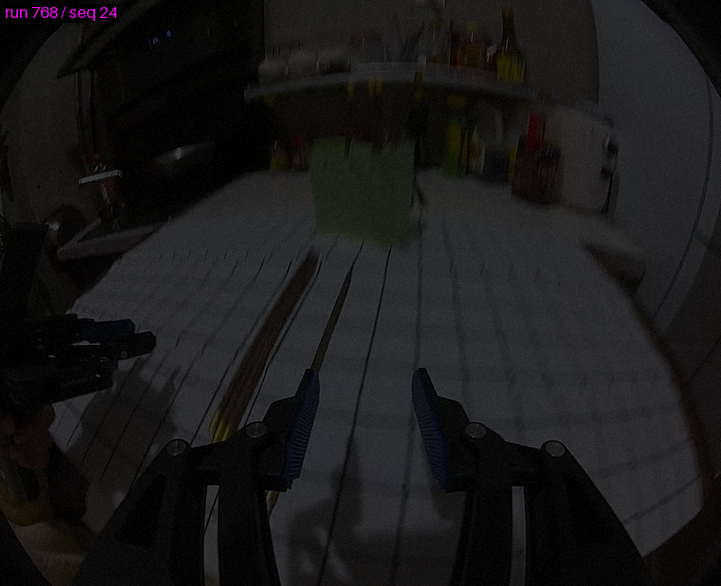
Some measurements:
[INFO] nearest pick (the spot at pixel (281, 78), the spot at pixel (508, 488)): the spot at pixel (508, 488)
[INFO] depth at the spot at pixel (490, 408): 18.3 cm
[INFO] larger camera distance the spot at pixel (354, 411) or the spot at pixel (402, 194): the spot at pixel (402, 194)
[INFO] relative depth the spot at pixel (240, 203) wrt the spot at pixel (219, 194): -9.9 cm
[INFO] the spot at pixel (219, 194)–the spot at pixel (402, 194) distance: 60.8 cm
